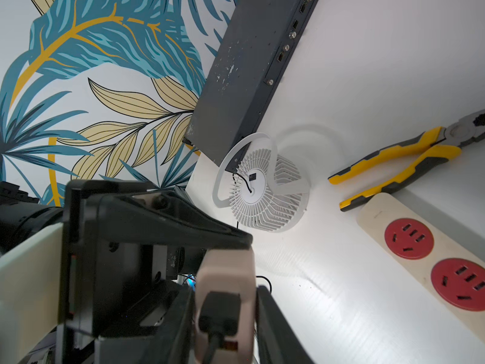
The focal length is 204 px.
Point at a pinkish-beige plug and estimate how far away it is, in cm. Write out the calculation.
Pixel: (226, 273)
Endpoints: (194, 306), (255, 306)
Size in pixels = 255 - 194 = 61 px
Actual size: about 2.4 cm
Depth = focal length * actual size / size in pixels = 204 * 2.4 / 61 = 8.0 cm
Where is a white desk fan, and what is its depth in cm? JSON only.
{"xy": [261, 188], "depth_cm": 32.1}
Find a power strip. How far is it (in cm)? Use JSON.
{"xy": [446, 252], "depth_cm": 18.1}
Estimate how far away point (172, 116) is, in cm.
65.6
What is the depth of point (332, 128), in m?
0.324
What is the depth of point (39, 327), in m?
0.093
